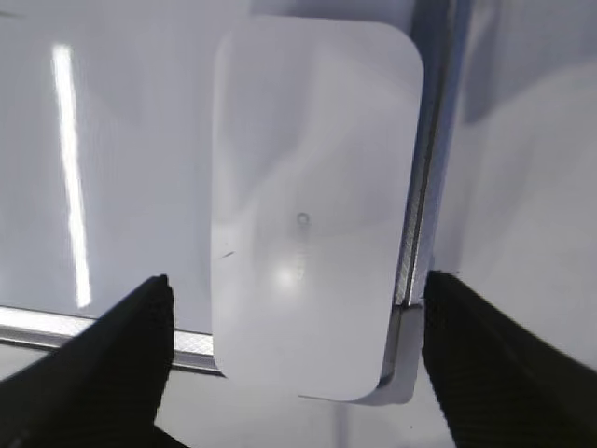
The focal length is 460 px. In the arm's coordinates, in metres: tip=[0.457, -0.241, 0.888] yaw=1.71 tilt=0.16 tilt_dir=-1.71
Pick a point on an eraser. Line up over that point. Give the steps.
Eraser: pixel (312, 205)
Spot straight below the gripper: (307, 256)
Gap right in the picture ≈ 0.001 m
Gap up in the picture ≈ 0.017 m
Picture right, in the arm's axes = (cos(yaw), sin(yaw)) = (cos(1.71), sin(1.71)) = (-0.139, 0.990)
Picture up, in the arm's axes = (-sin(yaw), cos(yaw)) = (-0.990, -0.139)
Move = gap right × picture right + gap up × picture up = 0.001 × (-0.139, 0.990) + 0.017 × (-0.990, -0.139) = (-0.017, -0.001) m
Goal = tip + move = (0.457, -0.241) + (-0.017, -0.001) = (0.440, -0.242) m
Distance to move = √((-0.017)² + (-0.001)²) = 0.017 m
Lined up before moving (within 0.02 m)? 0.017 < 0.02, so yes
